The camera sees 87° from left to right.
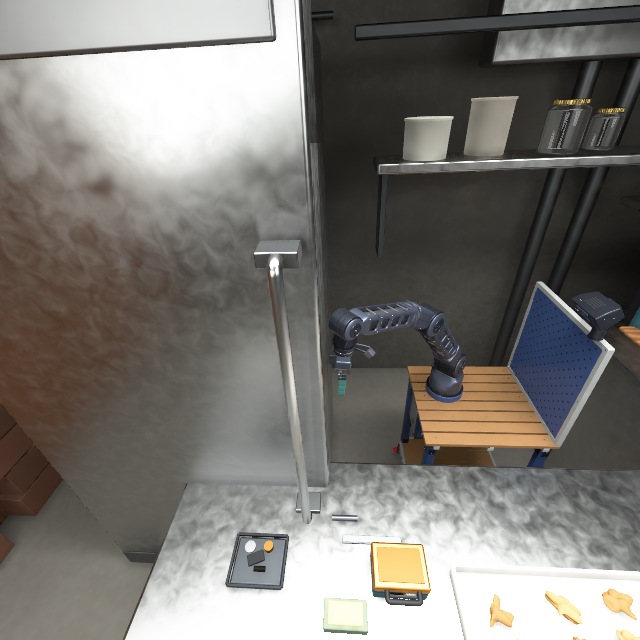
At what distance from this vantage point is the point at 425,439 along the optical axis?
162.8 cm

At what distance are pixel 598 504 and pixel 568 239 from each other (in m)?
1.745

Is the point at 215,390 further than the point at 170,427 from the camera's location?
No

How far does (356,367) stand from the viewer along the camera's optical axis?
3.318 metres

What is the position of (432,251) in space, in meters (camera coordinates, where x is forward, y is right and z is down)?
(2.609, 0.881, -0.536)

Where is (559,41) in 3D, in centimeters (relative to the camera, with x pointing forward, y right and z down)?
(163.0, 117.1, -136.2)

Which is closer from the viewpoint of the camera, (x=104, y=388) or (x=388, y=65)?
(x=104, y=388)

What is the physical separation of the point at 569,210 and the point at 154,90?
2.738 metres

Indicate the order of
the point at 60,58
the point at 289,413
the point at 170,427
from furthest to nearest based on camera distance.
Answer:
the point at 170,427
the point at 289,413
the point at 60,58

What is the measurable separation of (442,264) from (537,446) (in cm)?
150.9

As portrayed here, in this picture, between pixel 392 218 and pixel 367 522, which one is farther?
pixel 392 218

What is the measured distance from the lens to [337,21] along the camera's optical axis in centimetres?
189.3

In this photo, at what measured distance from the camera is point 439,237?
8.349ft

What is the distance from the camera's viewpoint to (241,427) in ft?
4.094

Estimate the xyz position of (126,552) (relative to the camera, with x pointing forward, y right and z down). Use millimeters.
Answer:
(1870, -1086, 1305)

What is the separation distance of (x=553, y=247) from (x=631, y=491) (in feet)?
5.859

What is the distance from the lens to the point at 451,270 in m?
2.688

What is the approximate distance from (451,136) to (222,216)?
1.986m

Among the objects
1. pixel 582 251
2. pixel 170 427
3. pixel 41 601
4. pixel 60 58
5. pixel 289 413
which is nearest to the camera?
pixel 60 58

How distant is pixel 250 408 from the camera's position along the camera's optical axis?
1.186 m

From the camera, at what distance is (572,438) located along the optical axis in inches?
80.97

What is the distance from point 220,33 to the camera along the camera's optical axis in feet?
1.978

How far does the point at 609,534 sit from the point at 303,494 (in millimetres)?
1150
